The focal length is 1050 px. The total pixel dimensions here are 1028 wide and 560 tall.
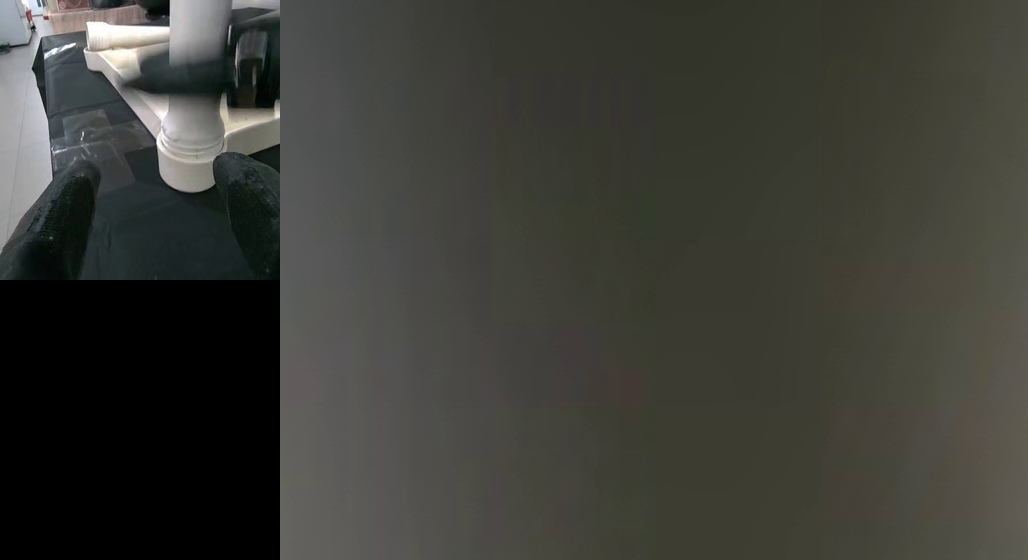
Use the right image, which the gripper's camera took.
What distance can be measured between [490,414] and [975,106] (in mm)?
23

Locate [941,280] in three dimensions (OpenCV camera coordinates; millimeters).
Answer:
(12, 0, 42)

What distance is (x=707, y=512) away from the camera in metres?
0.051

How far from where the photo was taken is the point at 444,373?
0.044 metres

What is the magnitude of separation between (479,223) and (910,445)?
2.2 centimetres

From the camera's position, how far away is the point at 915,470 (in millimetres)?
49

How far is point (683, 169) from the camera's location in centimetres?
4.1

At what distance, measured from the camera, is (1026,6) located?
4.0 cm

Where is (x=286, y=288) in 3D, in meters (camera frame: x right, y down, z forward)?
(-0.016, 0.000, 0.047)

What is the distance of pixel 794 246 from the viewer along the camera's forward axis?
0.041 m

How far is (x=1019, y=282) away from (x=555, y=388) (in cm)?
2.0

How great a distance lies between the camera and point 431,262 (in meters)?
0.042

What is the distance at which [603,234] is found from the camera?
0.137 ft

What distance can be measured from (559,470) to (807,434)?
11 millimetres

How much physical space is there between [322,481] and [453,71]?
2.1 cm

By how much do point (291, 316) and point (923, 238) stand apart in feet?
0.090

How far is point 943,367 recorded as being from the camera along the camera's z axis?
0.147 ft

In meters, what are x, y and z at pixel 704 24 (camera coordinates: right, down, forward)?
(0.002, -0.009, 0.039)
